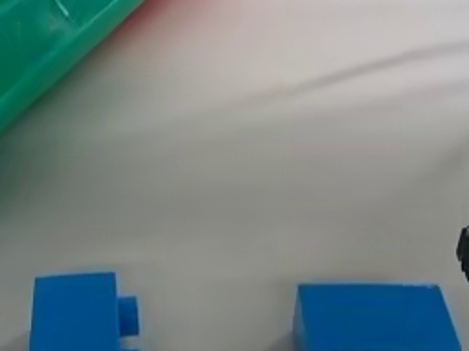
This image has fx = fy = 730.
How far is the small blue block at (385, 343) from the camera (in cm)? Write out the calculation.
True span ~ 3.3 cm
Endpoints: (295, 343), (458, 343)
Span in the image = 458 - 295 = 163 px
Distance from the camera = focal length * true span / span in the image = 730 * 3.3 / 163 = 14.8 cm
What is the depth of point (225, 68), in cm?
27.0
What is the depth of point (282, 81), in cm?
26.2
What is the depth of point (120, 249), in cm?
19.4
